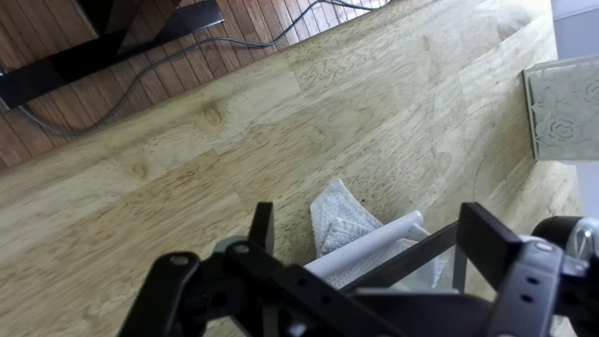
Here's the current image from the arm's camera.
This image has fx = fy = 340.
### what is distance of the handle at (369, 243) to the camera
13.0 inches

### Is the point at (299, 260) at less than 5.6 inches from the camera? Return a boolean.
false

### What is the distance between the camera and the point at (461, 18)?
17.5 inches

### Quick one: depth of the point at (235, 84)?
10.8 inches

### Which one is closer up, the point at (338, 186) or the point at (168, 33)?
the point at (338, 186)

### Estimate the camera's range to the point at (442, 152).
17.1 inches

